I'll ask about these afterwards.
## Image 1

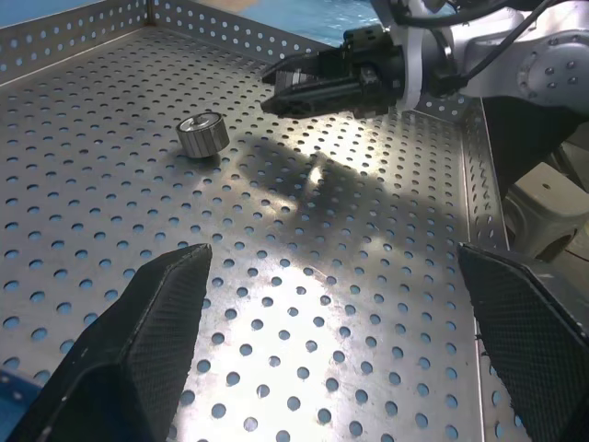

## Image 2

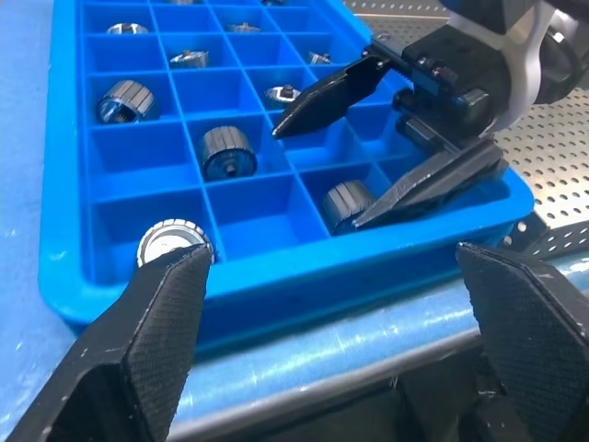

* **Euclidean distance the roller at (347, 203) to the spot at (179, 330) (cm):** 15.0
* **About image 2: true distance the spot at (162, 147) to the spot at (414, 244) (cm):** 16.6
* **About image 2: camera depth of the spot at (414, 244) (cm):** 16.7
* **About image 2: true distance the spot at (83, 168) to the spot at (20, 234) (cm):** 6.7
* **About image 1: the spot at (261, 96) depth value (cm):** 37.9
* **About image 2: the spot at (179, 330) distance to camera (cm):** 7.9
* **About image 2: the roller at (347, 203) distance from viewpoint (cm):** 21.4
